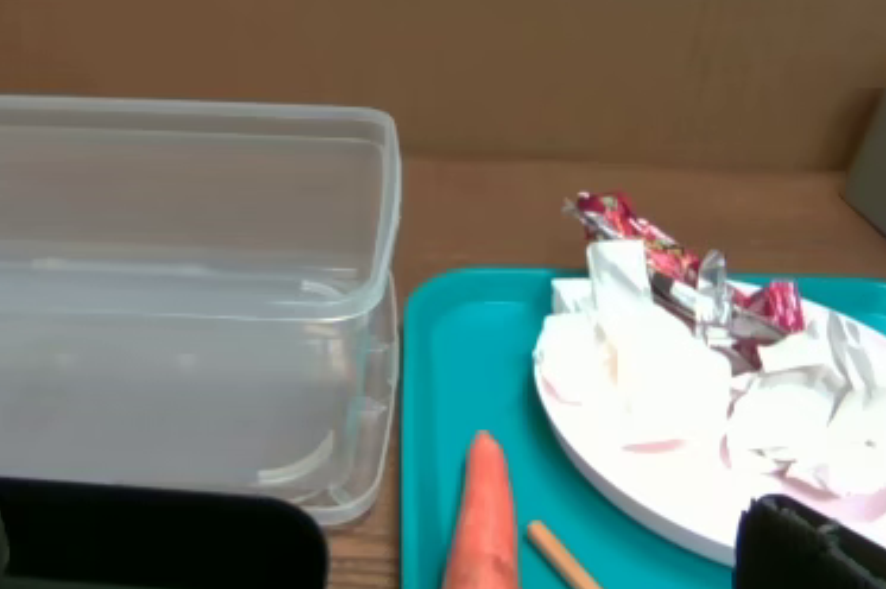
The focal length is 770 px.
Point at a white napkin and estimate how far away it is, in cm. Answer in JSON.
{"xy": [832, 412], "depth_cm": 32.2}
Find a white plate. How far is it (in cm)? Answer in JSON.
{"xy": [673, 485], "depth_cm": 31.0}
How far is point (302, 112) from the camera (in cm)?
40.4
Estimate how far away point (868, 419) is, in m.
0.32
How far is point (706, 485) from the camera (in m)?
0.31
